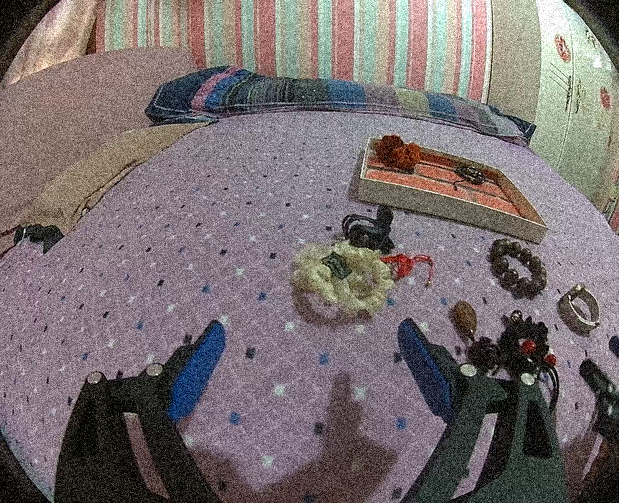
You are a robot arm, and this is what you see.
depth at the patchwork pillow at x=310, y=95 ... 0.91 metres
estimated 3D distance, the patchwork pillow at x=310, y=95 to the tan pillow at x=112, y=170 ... 0.86 metres
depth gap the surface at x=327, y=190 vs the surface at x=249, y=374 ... 0.20 metres
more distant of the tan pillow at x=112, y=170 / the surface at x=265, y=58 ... the surface at x=265, y=58
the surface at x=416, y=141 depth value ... 0.58 metres
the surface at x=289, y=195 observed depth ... 0.33 metres
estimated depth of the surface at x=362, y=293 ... 0.19 metres
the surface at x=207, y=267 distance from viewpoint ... 0.22 metres
